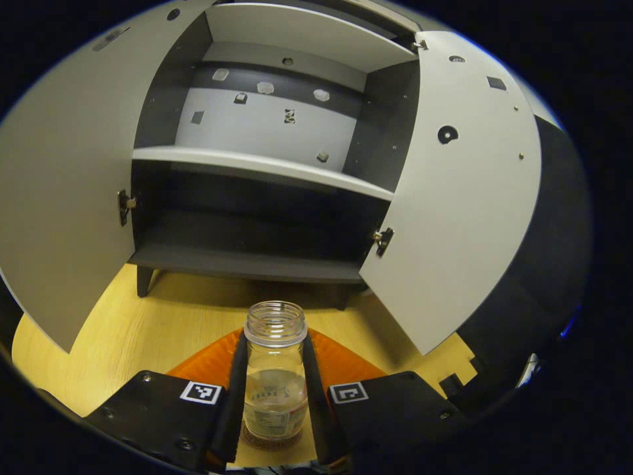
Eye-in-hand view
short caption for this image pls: Gripper holding a clear jar by a cabinet
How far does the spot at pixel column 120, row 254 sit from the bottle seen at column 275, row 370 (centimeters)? 28.3 cm
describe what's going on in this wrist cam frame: A gripper with black and orange fingers is holding a clear glass jar in front of a white and dark grey cabinet. The cabinet stands on a light wood-look surface, and several small patches or objects are visible on its back panel and doors. The edges of the view are dark from the fisheye lens.
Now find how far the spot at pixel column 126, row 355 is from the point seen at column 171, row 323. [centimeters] 12.1 cm
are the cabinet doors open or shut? Both cabinet doors are open.
